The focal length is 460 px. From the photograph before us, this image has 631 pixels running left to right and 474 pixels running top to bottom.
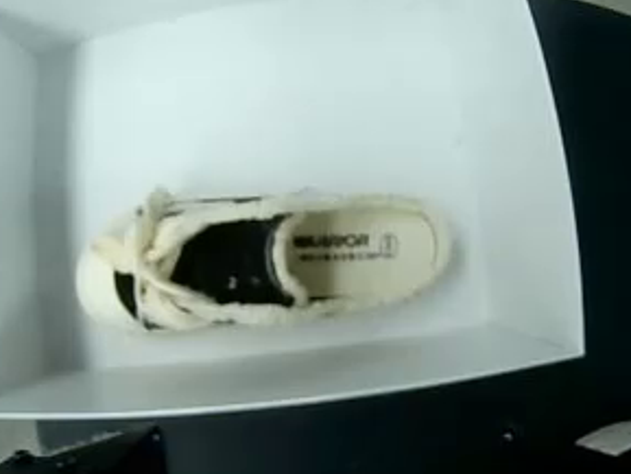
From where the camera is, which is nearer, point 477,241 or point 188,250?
point 188,250

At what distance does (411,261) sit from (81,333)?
26.9 cm

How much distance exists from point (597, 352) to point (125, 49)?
48.6 centimetres

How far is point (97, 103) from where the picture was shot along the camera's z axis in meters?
0.357

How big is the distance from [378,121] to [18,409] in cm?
32.1

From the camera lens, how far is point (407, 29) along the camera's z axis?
1.163ft

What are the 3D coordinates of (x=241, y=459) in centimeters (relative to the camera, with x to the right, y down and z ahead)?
(-6.0, 17.5, 33.3)

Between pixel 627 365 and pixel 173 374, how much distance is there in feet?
1.237

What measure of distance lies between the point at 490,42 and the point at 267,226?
0.187 metres

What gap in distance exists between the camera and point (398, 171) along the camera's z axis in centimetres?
34.6

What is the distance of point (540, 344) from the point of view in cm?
23.3

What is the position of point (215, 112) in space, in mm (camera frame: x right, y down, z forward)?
(-80, -99, 352)

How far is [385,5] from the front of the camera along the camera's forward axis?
357mm

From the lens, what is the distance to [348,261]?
31.8 centimetres

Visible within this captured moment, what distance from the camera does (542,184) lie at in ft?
0.742

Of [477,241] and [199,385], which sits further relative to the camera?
[477,241]

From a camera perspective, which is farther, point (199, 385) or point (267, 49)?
point (267, 49)

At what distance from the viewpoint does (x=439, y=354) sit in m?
0.255

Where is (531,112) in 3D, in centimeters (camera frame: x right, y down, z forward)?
(11.8, -7.0, 22.8)

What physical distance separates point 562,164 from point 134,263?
0.802 ft

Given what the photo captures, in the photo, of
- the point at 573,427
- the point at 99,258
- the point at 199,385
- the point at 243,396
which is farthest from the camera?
the point at 573,427

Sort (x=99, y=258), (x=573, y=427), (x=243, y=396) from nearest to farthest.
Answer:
(x=243, y=396), (x=99, y=258), (x=573, y=427)

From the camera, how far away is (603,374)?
0.332 metres
